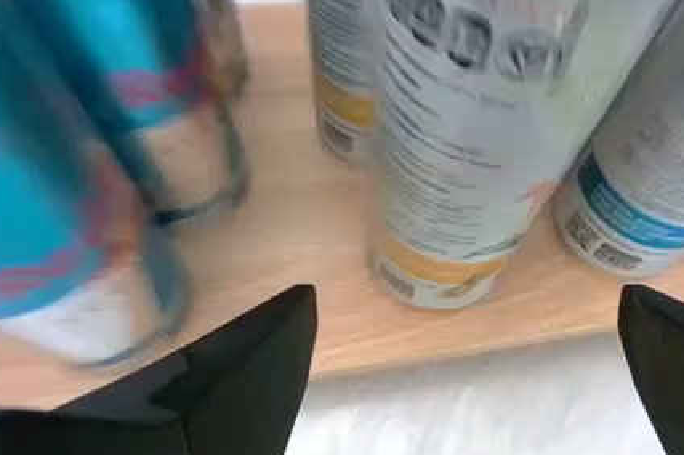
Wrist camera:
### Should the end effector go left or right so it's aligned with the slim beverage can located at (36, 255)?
Pretty sure it's left.

